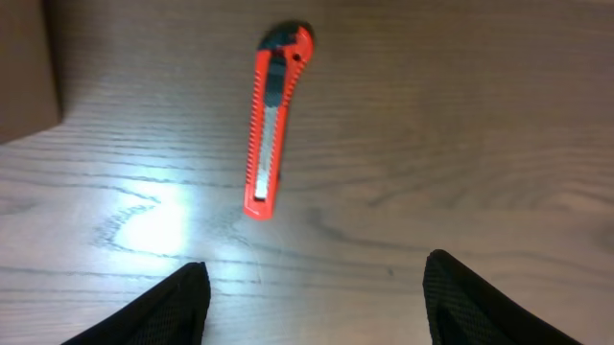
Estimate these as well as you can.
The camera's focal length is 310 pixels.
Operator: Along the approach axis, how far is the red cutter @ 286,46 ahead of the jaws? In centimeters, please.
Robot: 15.4
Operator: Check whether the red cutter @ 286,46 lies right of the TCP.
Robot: no
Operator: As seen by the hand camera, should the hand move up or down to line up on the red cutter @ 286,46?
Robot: up
